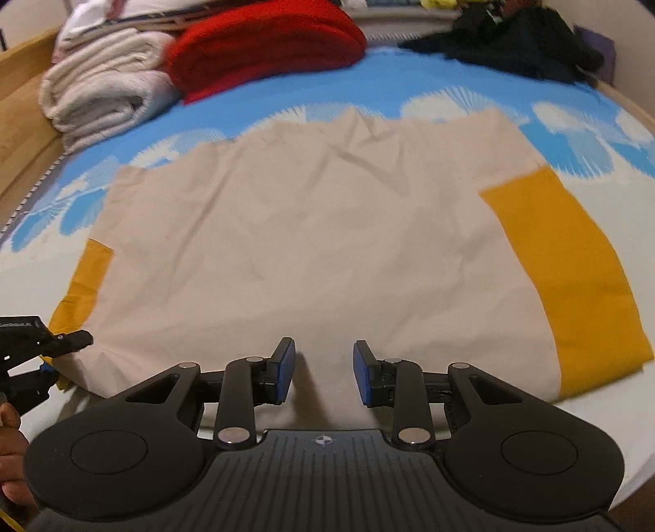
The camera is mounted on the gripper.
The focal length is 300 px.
Q1. Point to the bed sheet, then give the depth in inches. If something is missing from the image, reply 'missing'.
A1. (409, 88), 22.3 in

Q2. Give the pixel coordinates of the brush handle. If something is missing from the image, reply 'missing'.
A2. missing

Q3. is pixel (488, 381) closer than 4.4 in to the camera
Yes or no?
A3. Yes.

